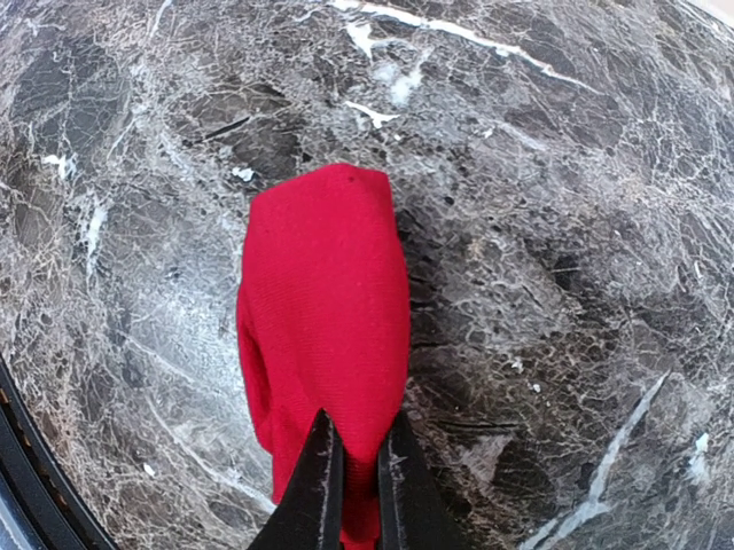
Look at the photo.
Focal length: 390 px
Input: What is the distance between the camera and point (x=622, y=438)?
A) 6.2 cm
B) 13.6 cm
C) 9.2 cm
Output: C) 9.2 cm
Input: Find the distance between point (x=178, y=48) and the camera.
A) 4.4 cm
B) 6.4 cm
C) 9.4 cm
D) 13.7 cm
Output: D) 13.7 cm
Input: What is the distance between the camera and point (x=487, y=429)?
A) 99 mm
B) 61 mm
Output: A) 99 mm
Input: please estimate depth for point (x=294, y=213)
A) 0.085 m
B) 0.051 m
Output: A) 0.085 m
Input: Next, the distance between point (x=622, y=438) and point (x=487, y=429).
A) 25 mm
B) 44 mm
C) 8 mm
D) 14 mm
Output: B) 44 mm
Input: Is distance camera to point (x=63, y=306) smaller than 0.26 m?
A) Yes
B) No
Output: A) Yes
